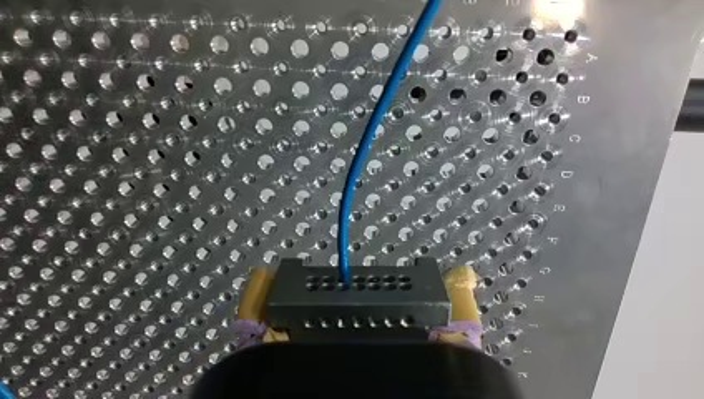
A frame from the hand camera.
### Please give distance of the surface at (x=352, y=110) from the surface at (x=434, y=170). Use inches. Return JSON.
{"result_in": 2.2}

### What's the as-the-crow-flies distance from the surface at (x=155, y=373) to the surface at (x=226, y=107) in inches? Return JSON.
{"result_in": 7.7}

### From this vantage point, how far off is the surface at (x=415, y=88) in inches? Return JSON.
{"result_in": 10.2}

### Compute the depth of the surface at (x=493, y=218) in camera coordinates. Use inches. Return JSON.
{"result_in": 11.2}

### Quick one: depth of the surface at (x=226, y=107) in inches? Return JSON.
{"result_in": 10.3}

